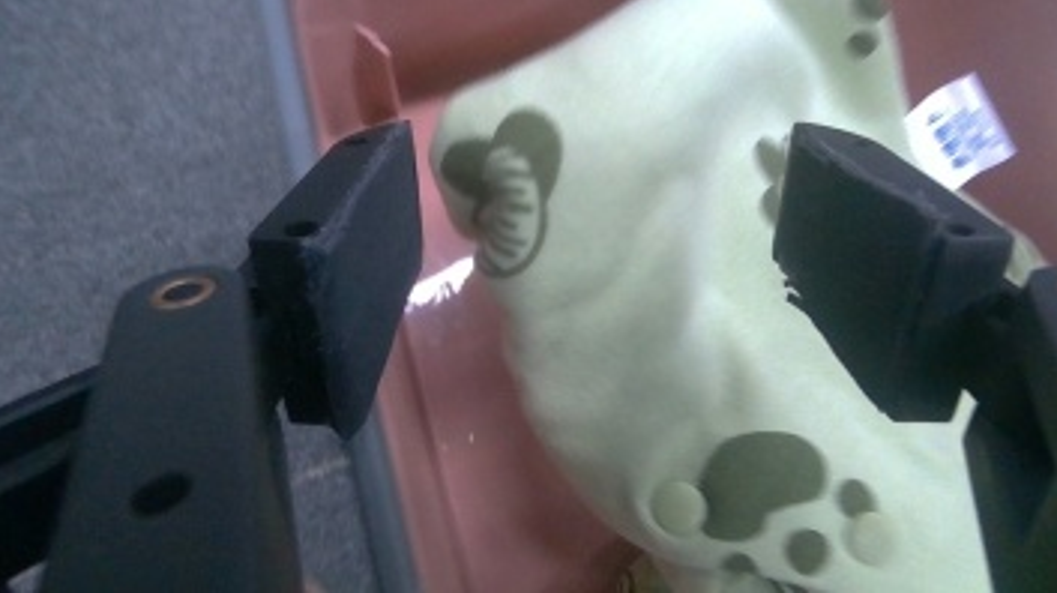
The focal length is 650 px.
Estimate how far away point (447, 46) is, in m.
0.19
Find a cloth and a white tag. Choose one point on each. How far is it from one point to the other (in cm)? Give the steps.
Cloth: at (627, 369), depth: about 10.7 cm
White tag: at (962, 130), depth: about 19.7 cm
Offset across the image: about 12.5 cm
Depth offset = 19.7 - 10.7 = 9.0 cm
Straight-line distance = sqrt(offset across the image^2 + depth offset^2) = sqrt(12.5^2 + 9.0^2) = 15.4 cm
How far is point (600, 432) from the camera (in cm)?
10.7
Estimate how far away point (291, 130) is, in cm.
9.9
